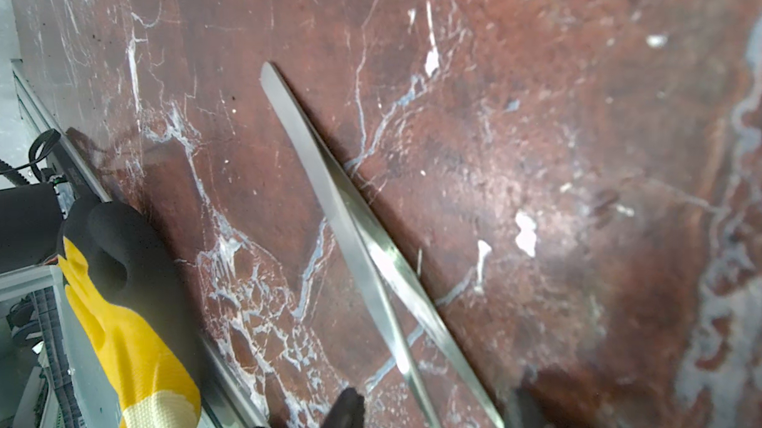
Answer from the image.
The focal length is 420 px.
[request] The metal tweezers near x=375, y=261 left of the gripper? Reply YES or NO.
[reply] YES
[request] How far should I advance the hand so its fingertips are level with the metal tweezers near x=375, y=261?
[reply] about 3.4 cm
[request] Seen from my wrist camera, is the metal tweezers near x=375, y=261 above or below my line, and how far?
[reply] up: 1.1 cm
